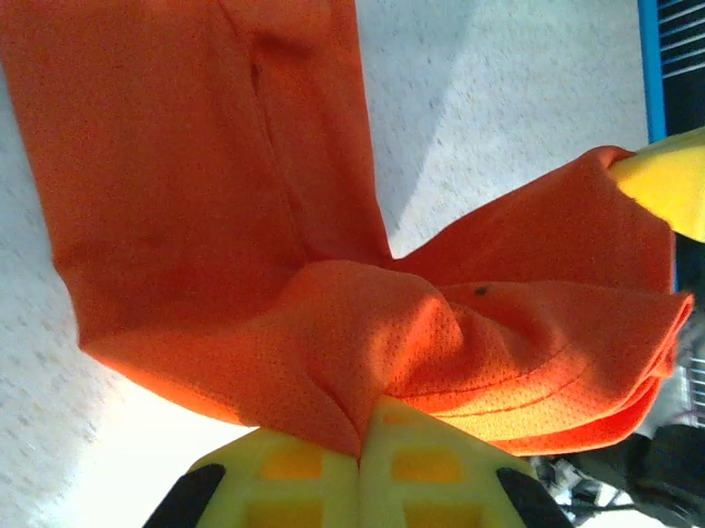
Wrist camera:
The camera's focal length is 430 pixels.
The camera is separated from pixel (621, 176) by 163 mm.
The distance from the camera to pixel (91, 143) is 220 mm.
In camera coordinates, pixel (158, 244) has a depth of 234 mm.
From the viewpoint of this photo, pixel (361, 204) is 308 mm away.
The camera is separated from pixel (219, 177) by 254 mm.
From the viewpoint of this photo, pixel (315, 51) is 286 mm away.
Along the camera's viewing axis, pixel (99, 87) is 222 mm out.
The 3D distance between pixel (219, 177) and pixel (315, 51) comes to 111 mm.
